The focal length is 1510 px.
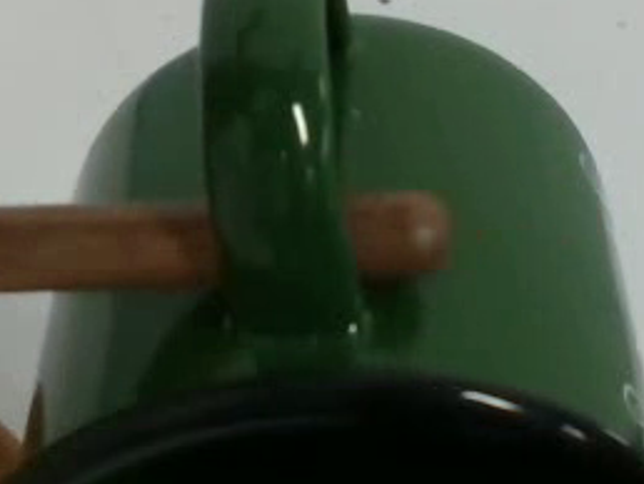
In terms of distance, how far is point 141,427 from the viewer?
13.6cm

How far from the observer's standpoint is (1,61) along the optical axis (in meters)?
0.36

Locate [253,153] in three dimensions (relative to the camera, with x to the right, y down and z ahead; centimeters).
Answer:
(-0.6, -0.8, 13.9)

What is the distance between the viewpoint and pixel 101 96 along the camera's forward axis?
369mm

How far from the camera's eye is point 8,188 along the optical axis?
339 millimetres

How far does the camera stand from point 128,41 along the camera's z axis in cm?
38.6

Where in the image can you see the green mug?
[350, 235]

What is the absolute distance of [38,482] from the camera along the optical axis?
142 mm

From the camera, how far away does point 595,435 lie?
0.469 ft

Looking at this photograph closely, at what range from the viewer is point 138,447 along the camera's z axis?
0.14 meters
